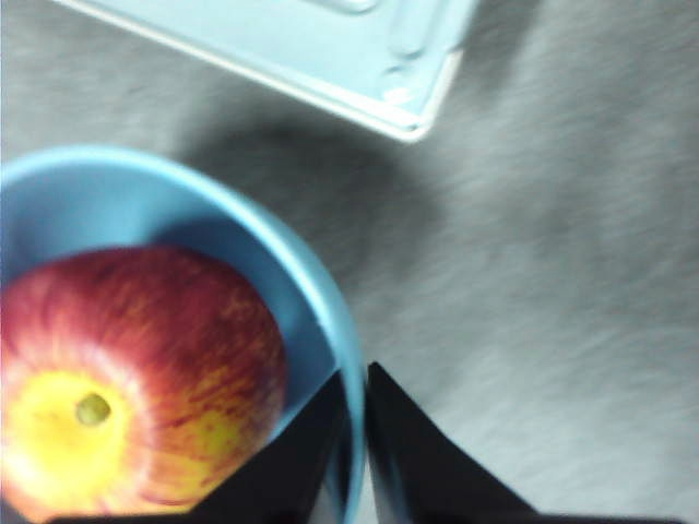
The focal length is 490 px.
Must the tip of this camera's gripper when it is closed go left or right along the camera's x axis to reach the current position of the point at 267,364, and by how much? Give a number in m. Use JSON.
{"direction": "left", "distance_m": 0.022}

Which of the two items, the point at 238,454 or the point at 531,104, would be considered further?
the point at 531,104

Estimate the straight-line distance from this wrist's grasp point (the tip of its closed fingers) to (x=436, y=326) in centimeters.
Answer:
3.6

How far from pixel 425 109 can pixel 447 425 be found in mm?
97

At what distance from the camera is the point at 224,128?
0.521 feet

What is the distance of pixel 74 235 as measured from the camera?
0.133 metres

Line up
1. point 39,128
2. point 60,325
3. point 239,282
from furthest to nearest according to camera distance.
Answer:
point 39,128 → point 239,282 → point 60,325

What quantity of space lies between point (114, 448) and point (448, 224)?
0.100m

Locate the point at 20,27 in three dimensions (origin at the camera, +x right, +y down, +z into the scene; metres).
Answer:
(-0.120, -0.082, 0.173)

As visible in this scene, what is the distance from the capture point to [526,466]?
5.79 inches

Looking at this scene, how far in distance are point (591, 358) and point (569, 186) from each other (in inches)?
1.92

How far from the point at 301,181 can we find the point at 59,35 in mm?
101

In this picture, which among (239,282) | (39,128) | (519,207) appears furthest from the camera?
(39,128)

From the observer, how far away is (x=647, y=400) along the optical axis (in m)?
0.137

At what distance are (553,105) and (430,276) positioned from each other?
58mm

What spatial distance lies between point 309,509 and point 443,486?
0.019m

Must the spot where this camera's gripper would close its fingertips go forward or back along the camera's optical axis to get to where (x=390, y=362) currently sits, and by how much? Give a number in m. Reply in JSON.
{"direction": "forward", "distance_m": 0.031}

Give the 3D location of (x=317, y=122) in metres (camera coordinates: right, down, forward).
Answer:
(-0.013, -0.042, 0.151)

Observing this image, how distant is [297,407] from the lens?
0.135 metres

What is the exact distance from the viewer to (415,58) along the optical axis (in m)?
0.101

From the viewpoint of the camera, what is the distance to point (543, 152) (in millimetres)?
136

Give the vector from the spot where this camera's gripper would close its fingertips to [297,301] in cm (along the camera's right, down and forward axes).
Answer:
(-1.7, -1.9, 0.8)

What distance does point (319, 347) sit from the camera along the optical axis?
13.1 centimetres

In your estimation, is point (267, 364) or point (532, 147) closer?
point (267, 364)

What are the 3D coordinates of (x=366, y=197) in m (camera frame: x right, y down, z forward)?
(0.002, -0.019, 0.150)

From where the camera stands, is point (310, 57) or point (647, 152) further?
point (647, 152)

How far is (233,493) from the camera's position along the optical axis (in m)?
0.070
